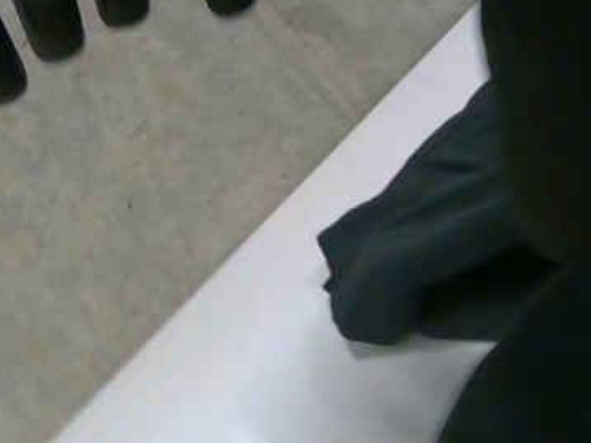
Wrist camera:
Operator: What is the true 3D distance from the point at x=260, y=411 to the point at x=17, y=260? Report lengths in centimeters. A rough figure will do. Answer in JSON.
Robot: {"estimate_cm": 29}
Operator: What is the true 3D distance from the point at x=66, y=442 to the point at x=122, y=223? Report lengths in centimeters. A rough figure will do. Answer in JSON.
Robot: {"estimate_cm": 19}
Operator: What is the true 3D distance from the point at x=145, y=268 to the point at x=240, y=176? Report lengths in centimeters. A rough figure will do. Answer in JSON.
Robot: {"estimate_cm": 12}
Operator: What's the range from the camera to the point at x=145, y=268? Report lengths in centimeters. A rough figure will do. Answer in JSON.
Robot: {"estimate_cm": 58}
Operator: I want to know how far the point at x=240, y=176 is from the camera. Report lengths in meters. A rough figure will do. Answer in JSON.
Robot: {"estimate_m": 0.59}
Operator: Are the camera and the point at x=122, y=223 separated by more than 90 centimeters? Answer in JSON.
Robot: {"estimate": false}
